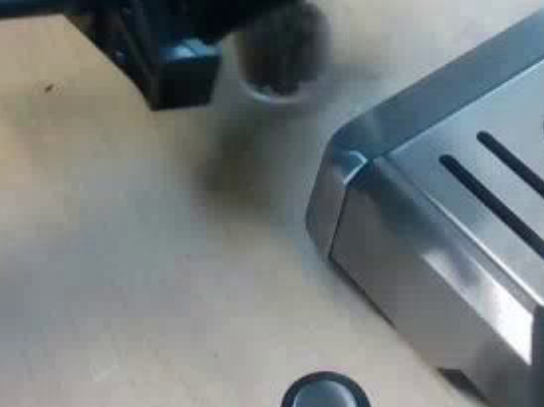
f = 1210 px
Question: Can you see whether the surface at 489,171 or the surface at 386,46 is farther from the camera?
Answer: The surface at 386,46.

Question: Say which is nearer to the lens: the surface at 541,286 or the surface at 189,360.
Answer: The surface at 541,286.

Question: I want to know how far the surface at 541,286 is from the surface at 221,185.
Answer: 14.6cm.

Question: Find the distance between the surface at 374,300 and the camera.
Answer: 42.6cm.

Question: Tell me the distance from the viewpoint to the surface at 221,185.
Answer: 47.7cm.

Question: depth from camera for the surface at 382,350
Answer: 42.8cm.

